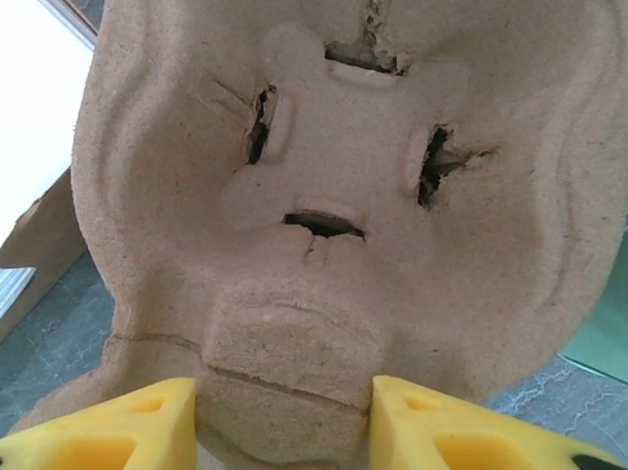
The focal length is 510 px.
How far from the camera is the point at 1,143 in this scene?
0.131 m

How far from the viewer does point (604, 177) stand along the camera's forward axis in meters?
0.094

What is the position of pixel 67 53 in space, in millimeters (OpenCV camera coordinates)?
(-67, -49, 131)

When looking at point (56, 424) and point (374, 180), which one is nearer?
point (56, 424)

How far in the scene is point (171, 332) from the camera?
9.9 cm

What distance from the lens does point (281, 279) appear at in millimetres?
98

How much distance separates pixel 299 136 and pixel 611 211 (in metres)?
0.073

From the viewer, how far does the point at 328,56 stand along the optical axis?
13.3cm

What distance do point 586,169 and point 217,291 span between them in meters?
0.073

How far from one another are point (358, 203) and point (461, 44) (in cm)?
4.6

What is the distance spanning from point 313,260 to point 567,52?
0.065 meters

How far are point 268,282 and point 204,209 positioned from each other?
29mm

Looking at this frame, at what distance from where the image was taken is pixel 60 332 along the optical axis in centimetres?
17.9

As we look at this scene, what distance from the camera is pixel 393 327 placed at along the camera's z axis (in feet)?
0.321

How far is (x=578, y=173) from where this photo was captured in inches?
3.72

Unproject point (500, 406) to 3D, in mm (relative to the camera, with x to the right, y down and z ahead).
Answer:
(65, 59, 182)

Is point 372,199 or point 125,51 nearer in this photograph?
point 125,51

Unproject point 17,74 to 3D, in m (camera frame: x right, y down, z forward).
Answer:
(-0.081, -0.044, 0.131)

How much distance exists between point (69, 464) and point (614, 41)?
11.5 cm

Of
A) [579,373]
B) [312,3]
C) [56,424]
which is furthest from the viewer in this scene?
[579,373]

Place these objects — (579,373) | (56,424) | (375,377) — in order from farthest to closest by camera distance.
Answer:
(579,373) > (375,377) > (56,424)

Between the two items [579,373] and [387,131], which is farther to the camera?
[579,373]

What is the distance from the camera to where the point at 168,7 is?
96 mm
